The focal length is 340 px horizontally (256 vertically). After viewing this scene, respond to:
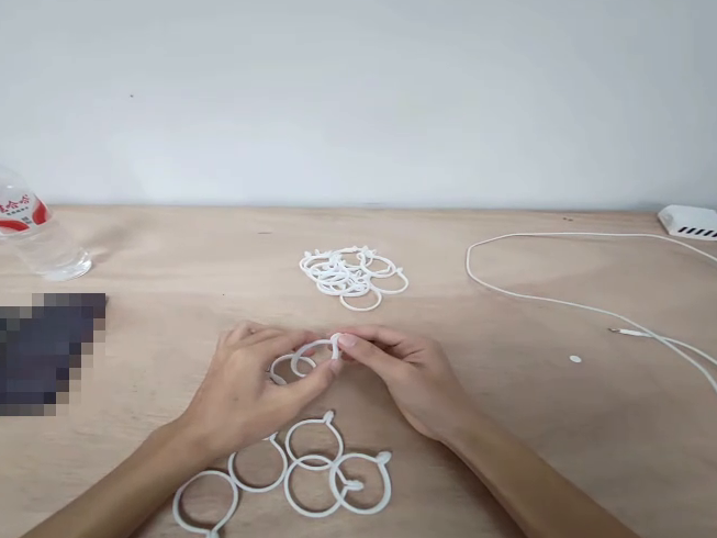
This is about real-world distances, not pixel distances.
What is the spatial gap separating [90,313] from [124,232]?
0.21m

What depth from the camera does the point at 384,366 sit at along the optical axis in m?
0.26

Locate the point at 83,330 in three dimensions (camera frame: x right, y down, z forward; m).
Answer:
(-0.307, 0.092, 0.323)

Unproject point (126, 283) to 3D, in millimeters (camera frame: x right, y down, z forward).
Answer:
(-289, 24, 372)

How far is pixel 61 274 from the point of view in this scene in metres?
0.38

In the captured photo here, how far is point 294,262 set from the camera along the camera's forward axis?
0.45 m

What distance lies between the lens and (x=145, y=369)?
28.9cm

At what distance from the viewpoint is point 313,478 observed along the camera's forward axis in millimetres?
244

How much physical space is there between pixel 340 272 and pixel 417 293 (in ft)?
0.31

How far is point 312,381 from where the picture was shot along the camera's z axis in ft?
0.77

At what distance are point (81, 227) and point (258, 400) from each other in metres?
0.49

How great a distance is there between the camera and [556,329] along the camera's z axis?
1.315 ft

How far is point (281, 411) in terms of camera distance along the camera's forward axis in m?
0.22

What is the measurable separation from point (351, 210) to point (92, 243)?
0.41 meters

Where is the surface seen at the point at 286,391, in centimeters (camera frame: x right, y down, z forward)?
(-5.0, 11.1, 22.5)

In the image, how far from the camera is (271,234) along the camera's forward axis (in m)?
0.49
